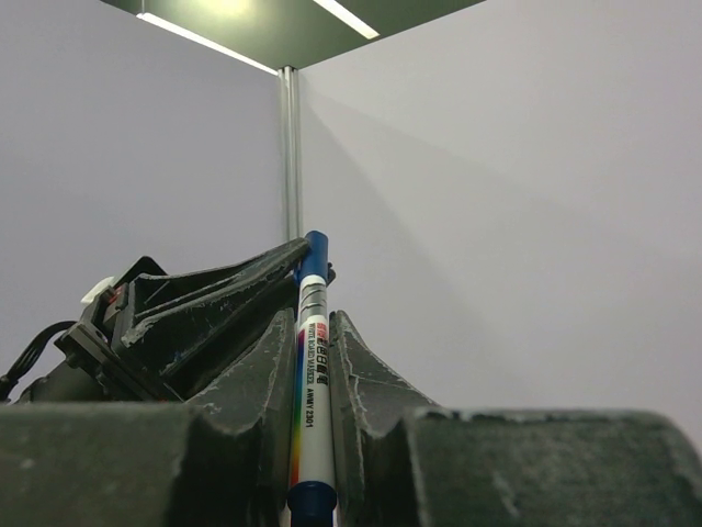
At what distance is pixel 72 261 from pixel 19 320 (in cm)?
10.4

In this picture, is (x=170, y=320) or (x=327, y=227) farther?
(x=327, y=227)

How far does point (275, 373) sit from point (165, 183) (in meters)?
0.759

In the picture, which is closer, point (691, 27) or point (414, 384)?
point (691, 27)

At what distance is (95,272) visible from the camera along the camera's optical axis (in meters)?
0.665

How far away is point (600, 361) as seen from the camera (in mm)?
674

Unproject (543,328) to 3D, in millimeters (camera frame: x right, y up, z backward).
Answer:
(282, -96, -717)

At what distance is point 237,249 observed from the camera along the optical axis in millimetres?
883

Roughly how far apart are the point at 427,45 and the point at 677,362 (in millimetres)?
605

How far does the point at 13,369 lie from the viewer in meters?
0.213

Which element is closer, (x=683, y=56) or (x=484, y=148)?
(x=683, y=56)

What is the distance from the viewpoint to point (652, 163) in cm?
63.7

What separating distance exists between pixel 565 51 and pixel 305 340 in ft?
2.406

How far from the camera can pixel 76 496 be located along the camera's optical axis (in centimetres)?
2.9

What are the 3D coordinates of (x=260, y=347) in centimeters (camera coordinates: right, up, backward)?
(-2.1, -1.9, -10.6)

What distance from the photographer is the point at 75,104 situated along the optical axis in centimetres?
66.8

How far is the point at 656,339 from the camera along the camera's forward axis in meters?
0.637
